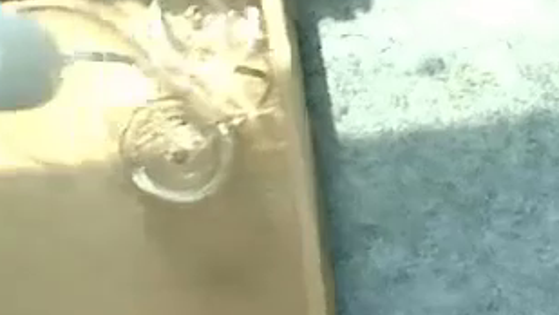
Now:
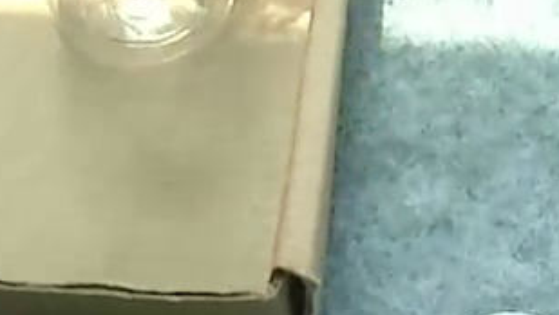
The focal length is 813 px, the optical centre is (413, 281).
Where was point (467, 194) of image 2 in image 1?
[413, 253]
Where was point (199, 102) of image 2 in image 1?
[233, 223]
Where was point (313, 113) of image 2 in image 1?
[311, 286]
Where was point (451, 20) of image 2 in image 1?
[382, 126]
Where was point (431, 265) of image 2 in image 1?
[399, 303]
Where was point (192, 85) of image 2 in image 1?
[225, 212]
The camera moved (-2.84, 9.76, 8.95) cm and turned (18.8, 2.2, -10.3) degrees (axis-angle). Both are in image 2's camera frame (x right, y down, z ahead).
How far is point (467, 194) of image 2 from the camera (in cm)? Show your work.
Same point in image 1: (413, 253)
Lens distortion: small
Without the rotation = (413, 253) rotated by (-18.8, -2.2, 10.3) degrees = (361, 523)
Shift in y = 523 - 194 = 329 px
Pixels from centre = 523 - 281 = 242 px
Depth = (focal length · move down - pixels from centre · move ahead) / shift = (813 · 9.76 - 242 · 8.95) / 329 = (7934.88 - 2165.9) / 329 = 5768.98 / 329 = 17.5 cm
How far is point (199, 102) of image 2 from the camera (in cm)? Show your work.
Same point in image 1: (233, 223)
Lens distortion: small
Without the rotation = (233, 223) rotated by (-18.8, -2.2, 10.3) degrees = (184, 458)
Shift in y = 458 - 102 = 356 px
Pixels from centre = 458 - 281 = 177 px
Depth = (focal length · move down - pixels from centre · move ahead) / shift = (813 · 9.76 - 177 · 8.95) / 356 = (7934.88 - 1584.15) / 356 = 6350.73 / 356 = 17.8 cm
